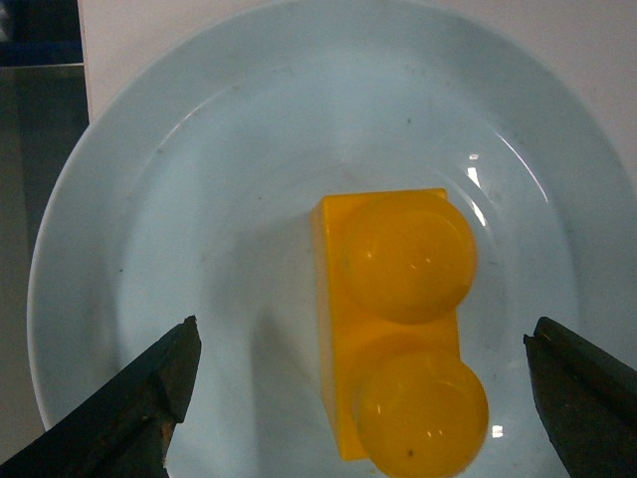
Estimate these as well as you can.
**Can you tell if the pale blue plate @ x=198, y=180 is more than 0.3 m away from the camera?**
No.

**How far does the camera sit from the point at x=320, y=196?**
It's about 0.131 m away.

**Which of these two is further from the camera: the point at x=570, y=298, the point at x=73, y=294?**
I think the point at x=570, y=298.

**how much behind the point at x=142, y=406 is the point at x=347, y=19**
0.047 m farther.

